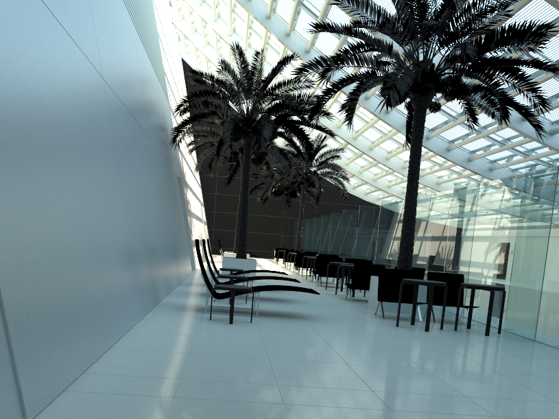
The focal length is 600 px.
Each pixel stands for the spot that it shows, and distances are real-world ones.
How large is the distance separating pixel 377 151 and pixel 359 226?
10841 mm

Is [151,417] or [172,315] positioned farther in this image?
[172,315]

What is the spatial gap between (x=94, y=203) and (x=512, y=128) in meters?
15.3

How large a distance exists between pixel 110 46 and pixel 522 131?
13143 mm

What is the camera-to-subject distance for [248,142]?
59.2ft

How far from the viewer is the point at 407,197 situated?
12.5m

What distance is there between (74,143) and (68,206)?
0.93 m

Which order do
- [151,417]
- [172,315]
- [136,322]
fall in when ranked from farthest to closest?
[172,315], [136,322], [151,417]

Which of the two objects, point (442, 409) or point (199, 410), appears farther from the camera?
point (442, 409)

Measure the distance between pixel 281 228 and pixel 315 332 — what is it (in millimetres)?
31519

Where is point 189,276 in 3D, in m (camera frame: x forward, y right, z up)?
(17.81, -2.69, -1.98)

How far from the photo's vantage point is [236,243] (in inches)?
931

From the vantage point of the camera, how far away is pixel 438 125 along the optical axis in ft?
78.3

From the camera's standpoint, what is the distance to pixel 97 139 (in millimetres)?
7244

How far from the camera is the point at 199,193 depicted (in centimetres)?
3658

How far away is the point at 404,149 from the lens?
27584mm

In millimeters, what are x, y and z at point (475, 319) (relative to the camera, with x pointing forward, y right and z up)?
(11352, 3759, -2100)

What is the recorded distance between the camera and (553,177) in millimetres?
9250

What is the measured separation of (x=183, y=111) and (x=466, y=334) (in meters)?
11.2

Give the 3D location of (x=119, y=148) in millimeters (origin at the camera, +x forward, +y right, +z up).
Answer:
(8846, -2298, 858)

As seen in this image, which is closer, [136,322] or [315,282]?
[136,322]

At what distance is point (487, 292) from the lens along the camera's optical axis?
1103 centimetres

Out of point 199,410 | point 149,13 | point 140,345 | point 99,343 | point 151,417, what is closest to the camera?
point 151,417
